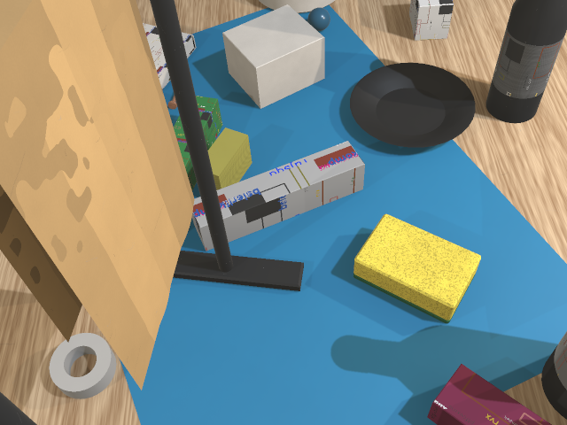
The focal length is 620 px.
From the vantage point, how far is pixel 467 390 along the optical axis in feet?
1.75

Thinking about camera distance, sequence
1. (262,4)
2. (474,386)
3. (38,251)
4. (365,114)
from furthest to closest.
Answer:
(262,4) > (365,114) > (474,386) > (38,251)

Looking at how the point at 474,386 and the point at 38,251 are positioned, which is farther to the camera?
the point at 474,386

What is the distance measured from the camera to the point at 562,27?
0.66m

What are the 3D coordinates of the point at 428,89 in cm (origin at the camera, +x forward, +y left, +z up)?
(80.3, -18.4, 15.6)

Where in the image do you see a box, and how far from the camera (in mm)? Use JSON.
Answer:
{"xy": [275, 55], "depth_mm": 765}

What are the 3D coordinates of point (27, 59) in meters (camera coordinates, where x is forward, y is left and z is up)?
(0.229, 0.096, 0.058)

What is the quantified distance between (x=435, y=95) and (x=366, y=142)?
0.12 m

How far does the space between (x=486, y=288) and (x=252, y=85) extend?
0.37 meters

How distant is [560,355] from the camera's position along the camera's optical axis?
52.8 cm

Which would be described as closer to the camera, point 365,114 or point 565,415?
point 565,415

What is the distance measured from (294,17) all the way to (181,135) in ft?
0.75

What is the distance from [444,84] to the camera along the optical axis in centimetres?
79.7

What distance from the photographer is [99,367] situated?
58.2 centimetres

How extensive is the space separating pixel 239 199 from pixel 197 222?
0.05 m

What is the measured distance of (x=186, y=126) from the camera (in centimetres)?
47.6

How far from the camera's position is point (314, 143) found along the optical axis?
765 mm

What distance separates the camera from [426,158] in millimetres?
740
